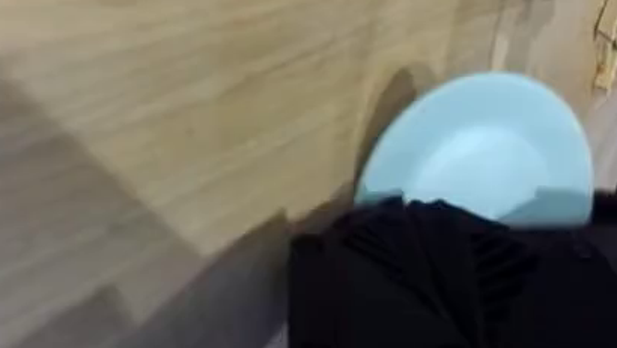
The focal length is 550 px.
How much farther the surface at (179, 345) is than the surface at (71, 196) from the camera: 3.2 centimetres.
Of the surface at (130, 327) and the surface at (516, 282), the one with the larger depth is the surface at (516, 282).
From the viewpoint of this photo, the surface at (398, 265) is 15.8 centimetres away.
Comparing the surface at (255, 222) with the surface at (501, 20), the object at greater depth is the surface at (501, 20).
